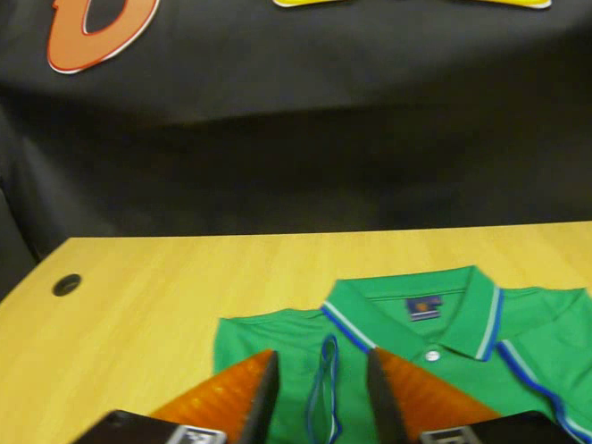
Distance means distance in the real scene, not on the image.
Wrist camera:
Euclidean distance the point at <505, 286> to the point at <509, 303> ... 0.036 meters.
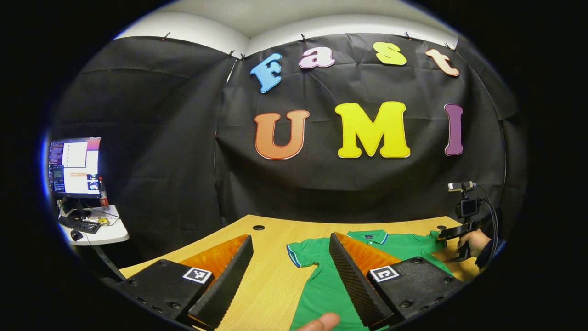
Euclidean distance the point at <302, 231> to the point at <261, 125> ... 0.624 meters.
